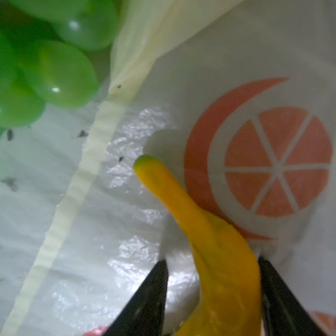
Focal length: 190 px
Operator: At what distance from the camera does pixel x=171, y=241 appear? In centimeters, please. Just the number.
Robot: 9.7
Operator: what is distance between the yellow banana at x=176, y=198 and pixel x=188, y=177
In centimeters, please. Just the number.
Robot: 1.0
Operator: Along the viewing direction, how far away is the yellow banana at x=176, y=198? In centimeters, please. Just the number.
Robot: 8.0
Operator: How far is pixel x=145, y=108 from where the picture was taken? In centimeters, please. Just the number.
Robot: 7.9
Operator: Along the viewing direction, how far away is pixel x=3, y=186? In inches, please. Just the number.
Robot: 4.1
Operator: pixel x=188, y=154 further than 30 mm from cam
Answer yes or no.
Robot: Yes.
